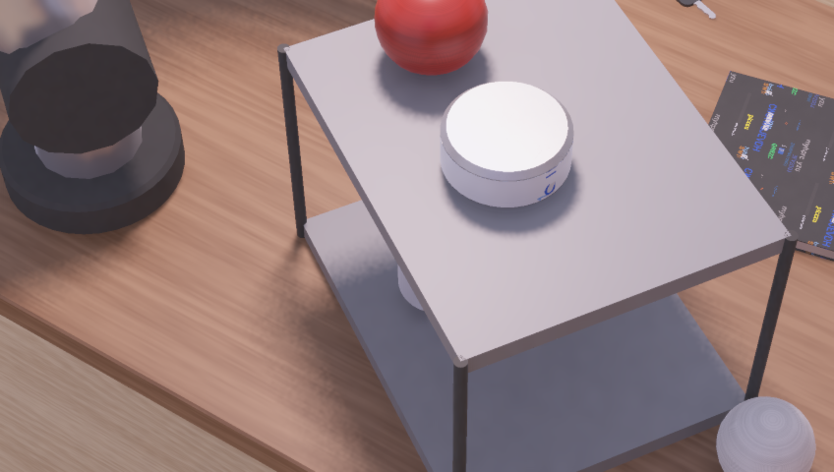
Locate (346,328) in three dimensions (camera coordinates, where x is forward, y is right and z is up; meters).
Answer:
(1.302, -0.052, -0.069)

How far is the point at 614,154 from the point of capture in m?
1.136

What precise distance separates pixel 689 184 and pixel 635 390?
0.192m

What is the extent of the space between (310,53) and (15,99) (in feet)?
0.714

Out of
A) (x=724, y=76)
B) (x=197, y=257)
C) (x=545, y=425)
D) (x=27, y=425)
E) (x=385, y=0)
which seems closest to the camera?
(x=385, y=0)

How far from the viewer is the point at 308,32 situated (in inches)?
58.96

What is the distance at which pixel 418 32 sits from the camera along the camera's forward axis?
1.133 m

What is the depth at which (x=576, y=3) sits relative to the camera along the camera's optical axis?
1.225 m

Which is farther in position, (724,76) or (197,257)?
(724,76)

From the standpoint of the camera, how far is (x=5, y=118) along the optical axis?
56.68 inches

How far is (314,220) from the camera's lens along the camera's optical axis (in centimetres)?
134.8

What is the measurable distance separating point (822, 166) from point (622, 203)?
1.087 ft

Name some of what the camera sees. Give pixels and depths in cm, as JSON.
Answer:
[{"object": "can", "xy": [506, 145], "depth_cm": 109.6}]

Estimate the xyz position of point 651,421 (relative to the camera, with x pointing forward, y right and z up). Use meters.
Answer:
(1.230, 0.165, -0.131)

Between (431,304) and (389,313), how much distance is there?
0.232 metres

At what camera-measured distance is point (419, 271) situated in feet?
3.537

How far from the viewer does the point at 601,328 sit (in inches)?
50.41

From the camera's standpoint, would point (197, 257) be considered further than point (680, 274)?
Yes
